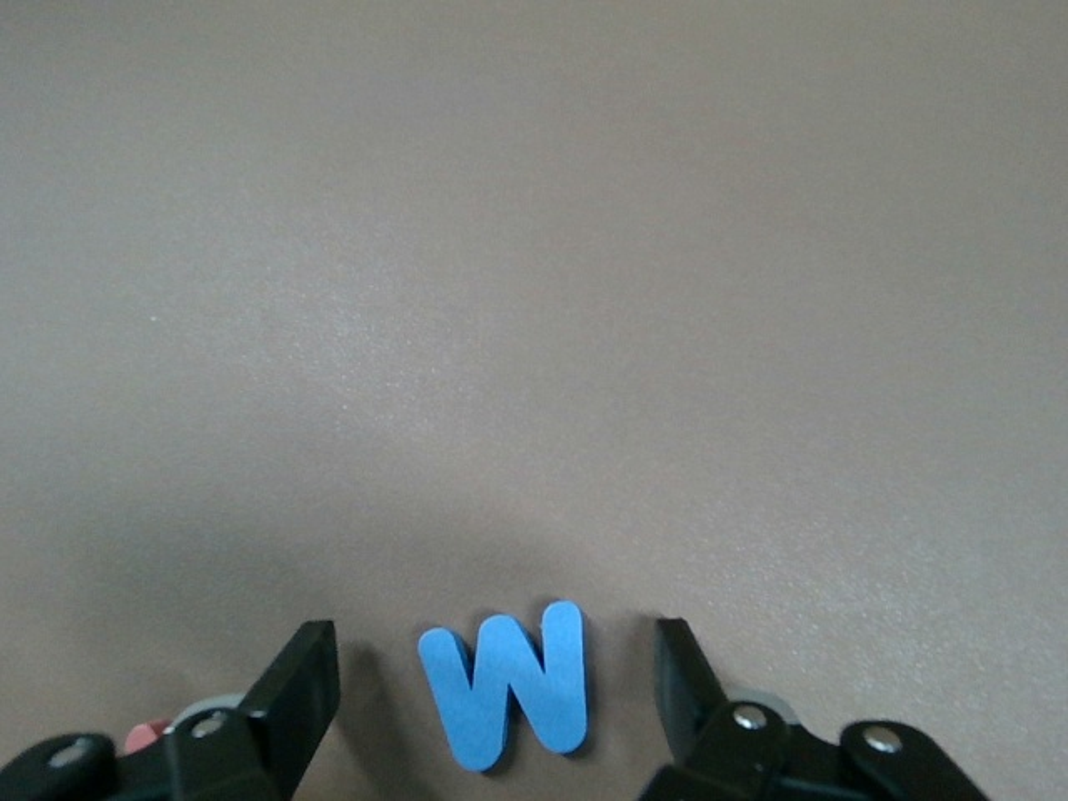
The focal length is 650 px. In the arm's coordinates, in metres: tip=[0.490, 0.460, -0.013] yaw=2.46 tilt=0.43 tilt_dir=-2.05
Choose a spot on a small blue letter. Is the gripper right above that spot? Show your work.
Small blue letter: pixel (551, 693)
Spot straight below the gripper: (495, 638)
Gap right in the image: about 0.016 m
Gap up in the image: about -0.012 m
Image right, in the arm's axes = (cos(yaw), sin(yaw)) = (cos(2.46), sin(2.46)) = (-0.777, 0.630)
Image up, in the arm's axes = (-sin(yaw), cos(yaw)) = (-0.630, -0.777)
Move = gap right * image right + gap up * image up = 0.016 * (-0.777, 0.630) + (-0.012) * (-0.630, -0.777) = (-0.005, 0.019) m
Target = tip + move = (0.490, 0.460) + (-0.005, 0.019) = (0.485, 0.479) m
Distance to move = sqrt((-0.005)^2 + 0.019^2) = 0.01965 m
Lined up (within 0.02 m)? 0.01965 < 0.02, so yes
